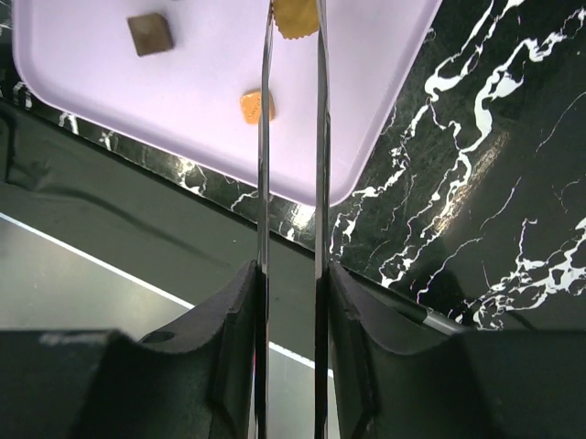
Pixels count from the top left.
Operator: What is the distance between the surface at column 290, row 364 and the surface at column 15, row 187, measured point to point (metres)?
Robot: 0.351 meters.
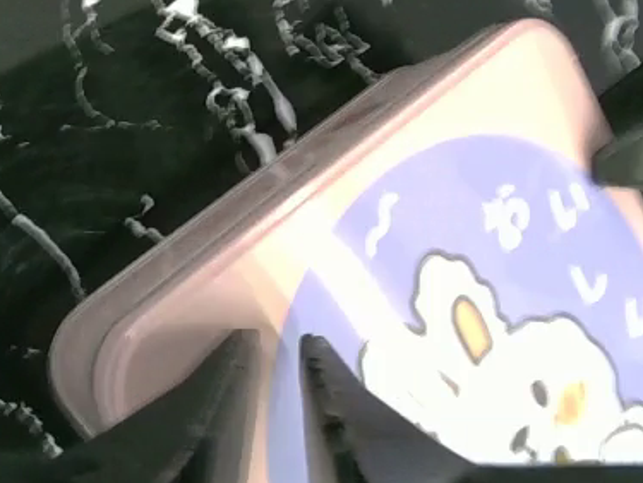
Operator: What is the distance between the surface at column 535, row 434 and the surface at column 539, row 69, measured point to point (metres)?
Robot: 0.111 meters.
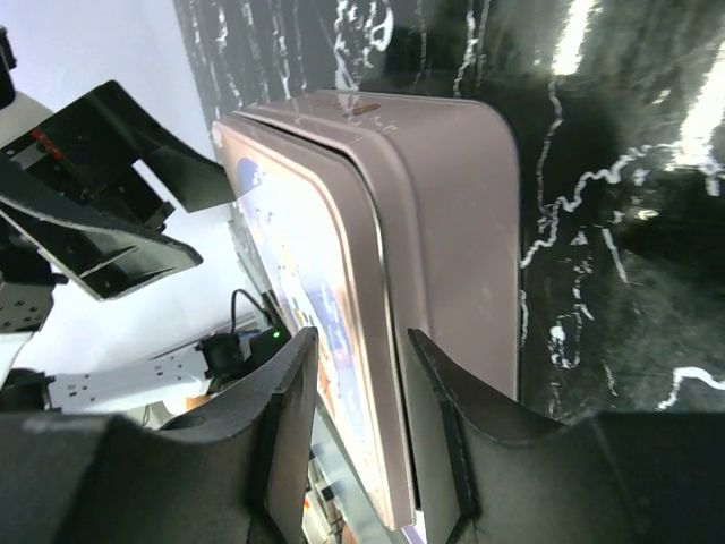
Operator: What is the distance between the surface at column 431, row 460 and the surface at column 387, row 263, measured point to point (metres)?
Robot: 0.062 meters.
